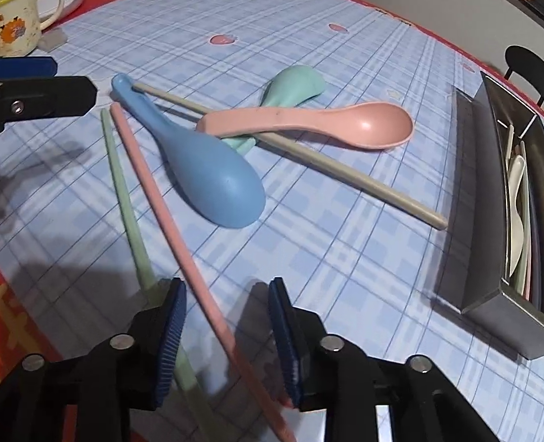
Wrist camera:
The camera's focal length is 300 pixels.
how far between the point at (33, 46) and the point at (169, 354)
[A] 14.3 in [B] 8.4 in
[A]
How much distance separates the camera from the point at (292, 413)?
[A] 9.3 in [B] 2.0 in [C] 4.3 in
[C]
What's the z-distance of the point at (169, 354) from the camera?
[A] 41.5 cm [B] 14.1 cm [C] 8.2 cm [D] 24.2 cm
[C]
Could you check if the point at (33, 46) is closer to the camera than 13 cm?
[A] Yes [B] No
[B]
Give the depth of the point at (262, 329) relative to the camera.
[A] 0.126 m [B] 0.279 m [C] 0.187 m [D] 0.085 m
[A]
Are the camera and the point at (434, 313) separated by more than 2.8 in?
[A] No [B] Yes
[B]
